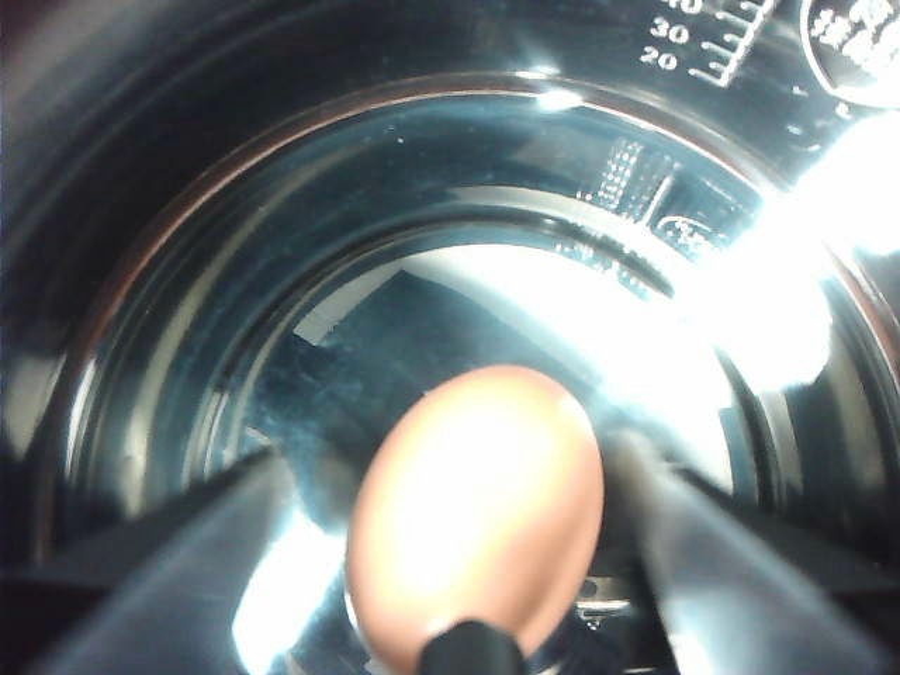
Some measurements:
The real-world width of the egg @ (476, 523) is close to 5 centimeters.
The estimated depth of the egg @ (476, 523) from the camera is 10 centimeters.
